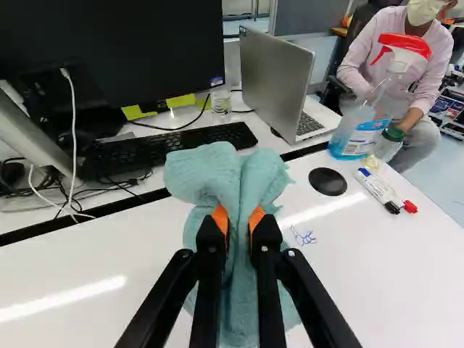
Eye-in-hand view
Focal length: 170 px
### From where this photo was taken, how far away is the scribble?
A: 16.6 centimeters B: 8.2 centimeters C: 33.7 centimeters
C

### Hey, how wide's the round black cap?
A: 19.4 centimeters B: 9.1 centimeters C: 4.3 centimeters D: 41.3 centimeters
B

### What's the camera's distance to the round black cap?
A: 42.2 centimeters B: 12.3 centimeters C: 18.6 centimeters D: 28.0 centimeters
A

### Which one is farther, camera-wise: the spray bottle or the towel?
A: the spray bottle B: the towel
A

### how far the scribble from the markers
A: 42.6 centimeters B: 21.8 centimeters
B

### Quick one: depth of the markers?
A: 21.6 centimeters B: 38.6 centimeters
B

